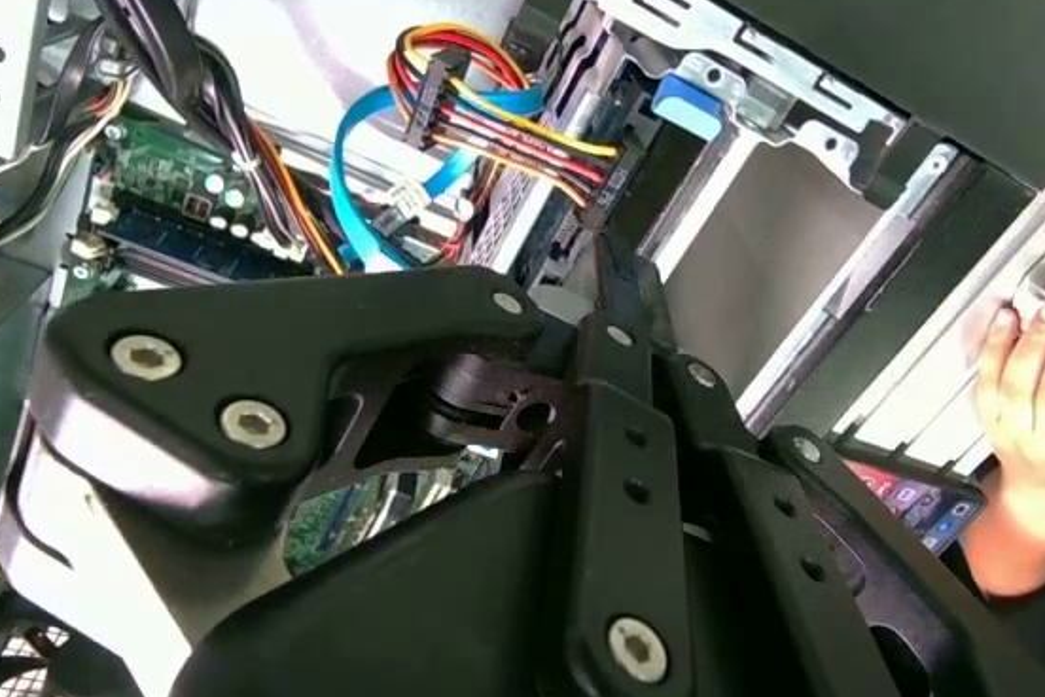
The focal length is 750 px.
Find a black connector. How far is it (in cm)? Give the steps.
Position in the image: (445, 65)
Edge pixels: (409, 142), (456, 49)
Size in the image = √((456 − 409)² + (142 − 49)²) = 104 px
Physical size ≈ 2.5 cm
Distance from the camera = focal length × physical size ÷ size in the image = 750 × 2.5 ÷ 104 = 18.0 cm
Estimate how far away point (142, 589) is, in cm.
6.4
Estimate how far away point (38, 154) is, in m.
0.317
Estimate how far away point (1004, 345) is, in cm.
41.3
